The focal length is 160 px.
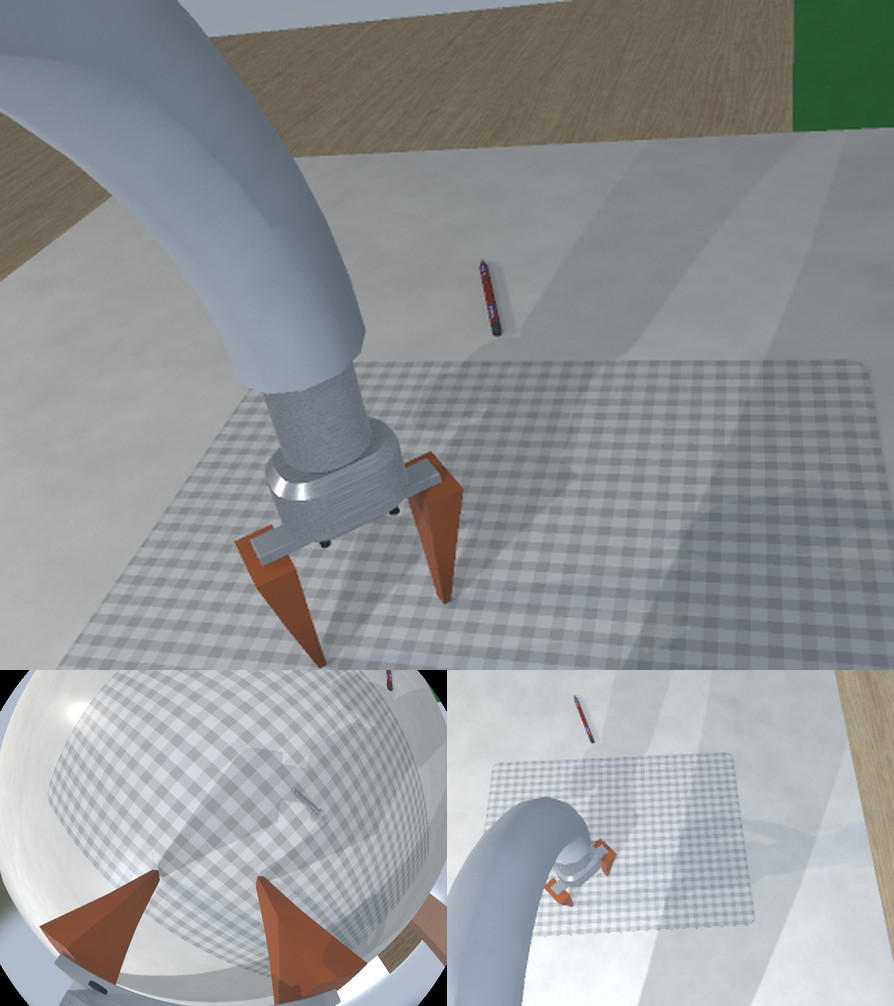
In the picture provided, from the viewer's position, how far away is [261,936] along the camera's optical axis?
0.395 feet

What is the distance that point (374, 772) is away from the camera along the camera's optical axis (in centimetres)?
7.8

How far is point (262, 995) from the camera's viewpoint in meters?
0.17

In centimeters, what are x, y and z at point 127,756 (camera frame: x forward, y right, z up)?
(8.1, -6.2, 5.3)

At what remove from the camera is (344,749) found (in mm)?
76

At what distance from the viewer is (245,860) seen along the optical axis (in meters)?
0.10

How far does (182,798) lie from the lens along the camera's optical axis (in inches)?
3.51

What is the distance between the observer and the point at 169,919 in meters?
0.12

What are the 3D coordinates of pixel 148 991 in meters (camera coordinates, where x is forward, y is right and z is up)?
(0.187, -0.149, -0.304)

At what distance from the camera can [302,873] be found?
10.2 centimetres

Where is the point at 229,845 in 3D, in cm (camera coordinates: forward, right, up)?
(9.7, 0.4, -0.4)

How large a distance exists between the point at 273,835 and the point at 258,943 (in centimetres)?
10.3

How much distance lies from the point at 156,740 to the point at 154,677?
55 millimetres

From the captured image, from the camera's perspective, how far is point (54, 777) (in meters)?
0.08
